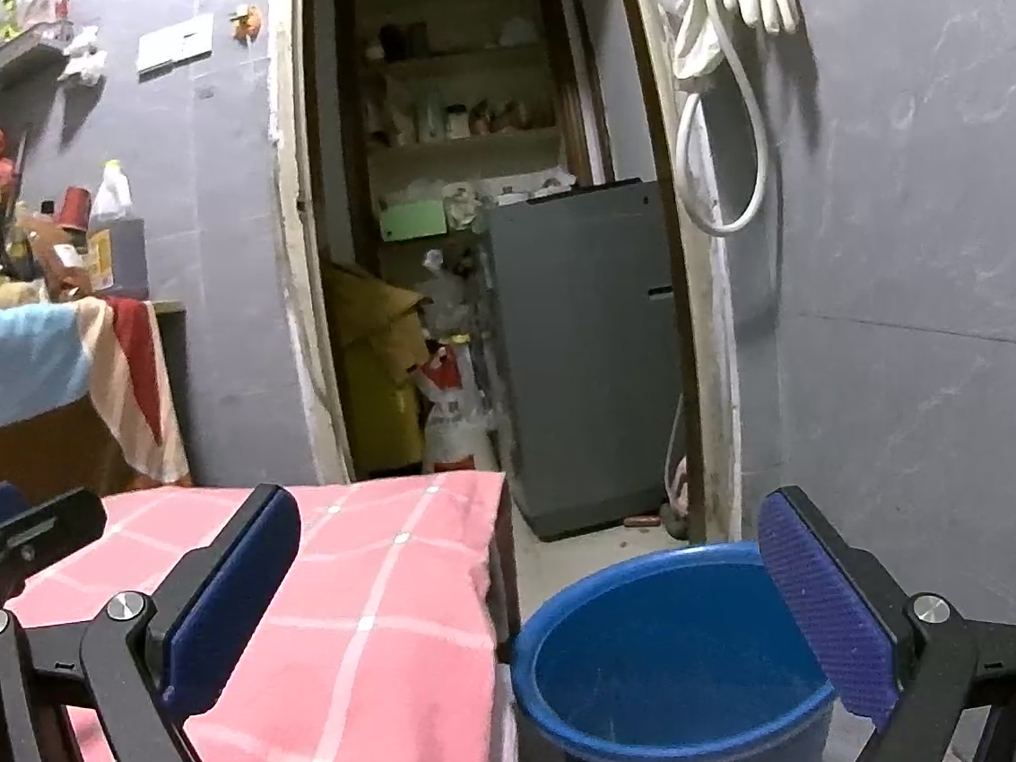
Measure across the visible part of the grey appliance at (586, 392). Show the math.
Real size ≈ 83.4 cm
Endpoints: (561, 193), (604, 524)
Size in the image = √((604 - 561)² + (524 - 193)²) = 334 px
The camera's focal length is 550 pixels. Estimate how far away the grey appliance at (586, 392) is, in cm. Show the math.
Depth = focal length · real size / size in the image = 550 · 83.4 / 334 = 137.3 cm
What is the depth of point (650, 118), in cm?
102.4
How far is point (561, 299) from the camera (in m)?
1.289
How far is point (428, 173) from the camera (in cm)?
211.8
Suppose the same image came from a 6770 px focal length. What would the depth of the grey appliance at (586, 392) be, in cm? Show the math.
Depth = focal length · real size / size in the image = 6770 · 83.4 / 334 = 1690.5 cm
